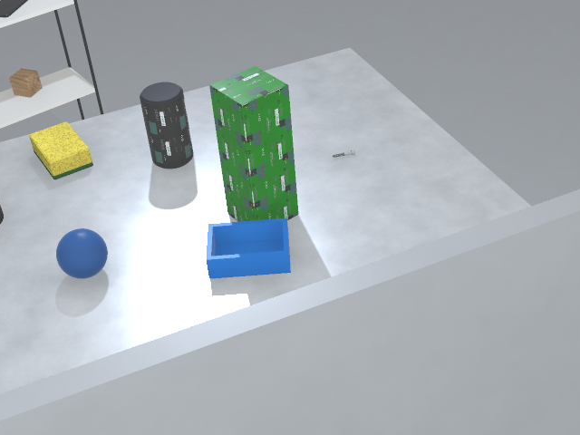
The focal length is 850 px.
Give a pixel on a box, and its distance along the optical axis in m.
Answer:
(256,145), 1.105 m

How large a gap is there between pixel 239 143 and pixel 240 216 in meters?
0.134

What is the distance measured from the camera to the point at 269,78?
3.633 ft

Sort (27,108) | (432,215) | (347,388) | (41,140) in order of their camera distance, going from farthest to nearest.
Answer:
1. (27,108)
2. (41,140)
3. (432,215)
4. (347,388)

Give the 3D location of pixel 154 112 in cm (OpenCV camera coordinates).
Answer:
(-20.2, -15.6, 127.0)

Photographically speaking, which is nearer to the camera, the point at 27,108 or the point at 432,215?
the point at 432,215

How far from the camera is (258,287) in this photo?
1.107m

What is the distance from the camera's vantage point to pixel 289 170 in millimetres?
1167

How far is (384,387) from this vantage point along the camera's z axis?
613mm

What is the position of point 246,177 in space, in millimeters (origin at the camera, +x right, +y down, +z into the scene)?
(-59, -54, 1135)

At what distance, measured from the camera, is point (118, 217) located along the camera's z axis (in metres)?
1.248

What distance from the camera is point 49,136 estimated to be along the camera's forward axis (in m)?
1.372

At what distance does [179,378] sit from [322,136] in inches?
35.37

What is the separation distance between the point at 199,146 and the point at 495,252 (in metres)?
0.864

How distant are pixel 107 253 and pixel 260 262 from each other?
206mm

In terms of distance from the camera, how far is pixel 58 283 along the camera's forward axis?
44.94 inches

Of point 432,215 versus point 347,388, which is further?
point 432,215

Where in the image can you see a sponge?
(61, 150)

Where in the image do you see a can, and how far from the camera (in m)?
(167,124), 1.283 m

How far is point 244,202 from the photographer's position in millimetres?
1174
